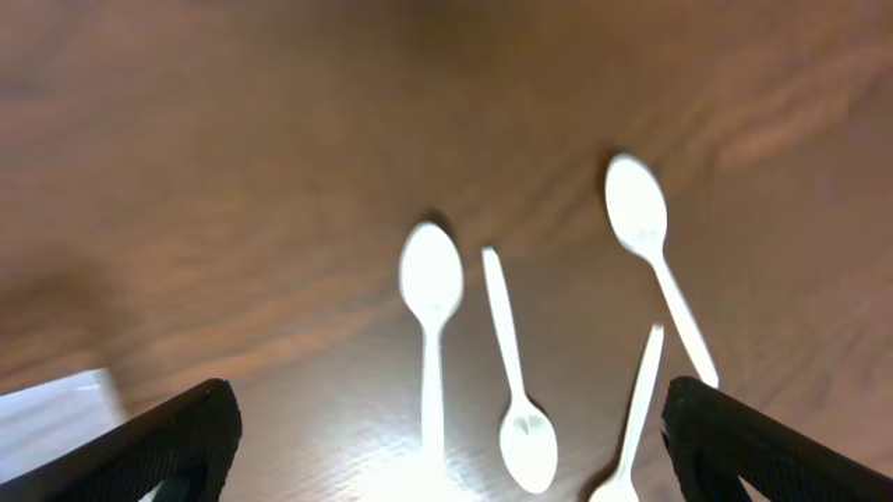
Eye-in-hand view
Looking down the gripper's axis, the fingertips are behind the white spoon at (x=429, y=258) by 19.7 centimetres.
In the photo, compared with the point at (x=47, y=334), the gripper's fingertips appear lower.
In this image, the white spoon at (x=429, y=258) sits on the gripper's left.
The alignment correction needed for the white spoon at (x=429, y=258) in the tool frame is 1.0 centimetres left and 5.8 centimetres down.
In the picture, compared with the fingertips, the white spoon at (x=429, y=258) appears higher.
